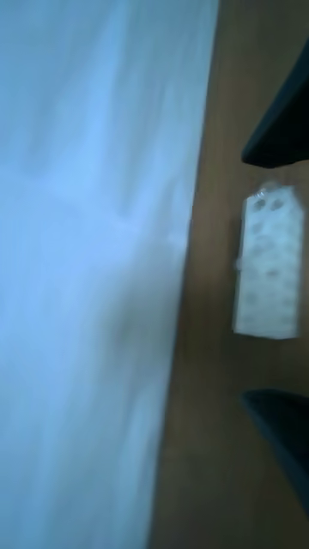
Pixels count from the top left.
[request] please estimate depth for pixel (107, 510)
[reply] Estimated at 15.6 inches.
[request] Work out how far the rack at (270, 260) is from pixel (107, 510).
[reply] Best guess: 16.4 inches.
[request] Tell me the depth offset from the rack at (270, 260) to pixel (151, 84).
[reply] 3.3 inches farther.
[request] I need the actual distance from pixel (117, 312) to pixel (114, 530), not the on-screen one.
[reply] Around 13.0 inches, point to point.
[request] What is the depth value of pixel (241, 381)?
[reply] Roughly 16.6 inches.
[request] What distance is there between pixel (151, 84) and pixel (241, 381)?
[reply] 18.5 inches or so.
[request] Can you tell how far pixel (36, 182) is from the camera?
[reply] The camera is 11.3 inches from pixel (36, 182).
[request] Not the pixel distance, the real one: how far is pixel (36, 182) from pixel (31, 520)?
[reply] Looks like 14.4 inches.
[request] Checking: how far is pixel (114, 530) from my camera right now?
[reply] It's roughly 16.2 inches from the lens.
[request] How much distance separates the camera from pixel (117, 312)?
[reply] Pixel (117, 312) sits about 15.3 inches away.
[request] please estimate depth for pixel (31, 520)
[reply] Depth: 11.9 inches.
